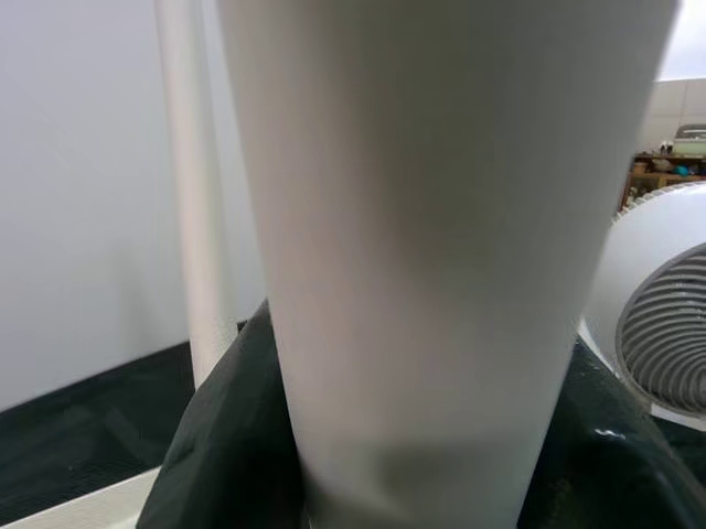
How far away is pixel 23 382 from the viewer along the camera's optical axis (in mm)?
452

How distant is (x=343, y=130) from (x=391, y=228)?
0.01 meters

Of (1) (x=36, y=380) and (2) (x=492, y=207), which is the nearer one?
(2) (x=492, y=207)

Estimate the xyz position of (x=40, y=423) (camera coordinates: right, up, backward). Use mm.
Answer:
(-324, -172, -451)

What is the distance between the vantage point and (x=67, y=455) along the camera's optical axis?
41.0 centimetres

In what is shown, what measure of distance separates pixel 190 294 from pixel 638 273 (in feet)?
1.60

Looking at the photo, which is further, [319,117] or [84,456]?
[84,456]

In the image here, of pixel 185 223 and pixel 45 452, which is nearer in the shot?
pixel 185 223

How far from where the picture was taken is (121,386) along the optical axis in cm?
51.6

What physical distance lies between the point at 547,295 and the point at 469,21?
0.104 feet

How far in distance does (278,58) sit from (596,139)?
0.03 meters

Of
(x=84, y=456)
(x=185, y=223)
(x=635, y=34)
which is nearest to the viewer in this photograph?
(x=635, y=34)

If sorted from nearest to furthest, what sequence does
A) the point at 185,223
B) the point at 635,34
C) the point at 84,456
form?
the point at 635,34 → the point at 185,223 → the point at 84,456

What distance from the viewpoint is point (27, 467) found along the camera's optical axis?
0.40m

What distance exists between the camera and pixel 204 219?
0.982 ft

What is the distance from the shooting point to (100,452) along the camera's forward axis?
415 millimetres

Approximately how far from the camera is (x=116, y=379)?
52.6 cm

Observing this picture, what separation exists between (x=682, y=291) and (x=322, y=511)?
1.865 feet

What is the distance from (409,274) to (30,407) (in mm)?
558

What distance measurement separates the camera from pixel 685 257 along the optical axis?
488 mm

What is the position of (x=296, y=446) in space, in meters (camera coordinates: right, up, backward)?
(-0.009, -0.026, -0.061)

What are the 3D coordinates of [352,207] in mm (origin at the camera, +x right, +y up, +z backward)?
(-1, 5, -48)

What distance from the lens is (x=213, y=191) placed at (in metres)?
0.30
